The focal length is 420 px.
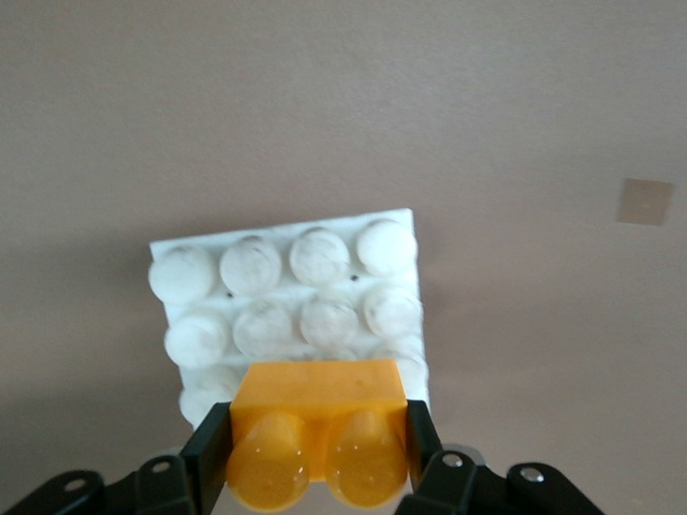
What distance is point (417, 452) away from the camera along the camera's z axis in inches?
4.92

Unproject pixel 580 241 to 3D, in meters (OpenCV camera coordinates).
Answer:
(0.125, -0.011, 0.221)

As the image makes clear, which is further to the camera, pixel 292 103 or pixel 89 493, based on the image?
pixel 292 103

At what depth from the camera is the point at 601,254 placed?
0.22 metres

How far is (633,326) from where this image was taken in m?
0.23

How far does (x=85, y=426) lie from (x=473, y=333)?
8.51 inches

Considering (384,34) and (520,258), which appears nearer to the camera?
(384,34)

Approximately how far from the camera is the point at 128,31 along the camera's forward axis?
0.18 meters

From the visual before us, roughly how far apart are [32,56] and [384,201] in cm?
17.1

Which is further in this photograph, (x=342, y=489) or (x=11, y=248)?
(x=11, y=248)

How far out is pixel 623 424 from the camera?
0.813 feet

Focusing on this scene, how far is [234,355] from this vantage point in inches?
8.04

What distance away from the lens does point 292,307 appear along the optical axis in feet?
0.66

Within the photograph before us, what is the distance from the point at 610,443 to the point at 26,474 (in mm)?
335

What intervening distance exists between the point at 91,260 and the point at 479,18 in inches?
8.65

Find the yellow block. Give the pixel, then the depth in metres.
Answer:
(318, 413), 0.141 metres

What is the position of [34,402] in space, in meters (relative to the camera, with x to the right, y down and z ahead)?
(-0.164, 0.074, 0.217)

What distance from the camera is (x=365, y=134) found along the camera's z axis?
20.1 centimetres
